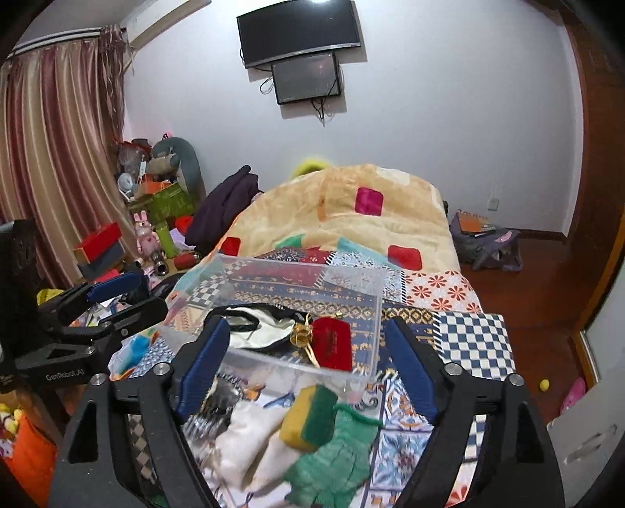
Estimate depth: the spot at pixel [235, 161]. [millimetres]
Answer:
About 1628 mm.
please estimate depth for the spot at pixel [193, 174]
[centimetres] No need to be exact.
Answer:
About 163 cm.
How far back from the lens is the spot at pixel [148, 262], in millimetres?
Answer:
About 1036 mm.
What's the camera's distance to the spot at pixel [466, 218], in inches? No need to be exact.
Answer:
About 48 in.
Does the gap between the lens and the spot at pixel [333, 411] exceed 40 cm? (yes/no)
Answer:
No.
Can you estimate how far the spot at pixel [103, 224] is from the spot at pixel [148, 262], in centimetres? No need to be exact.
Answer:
About 89 cm.
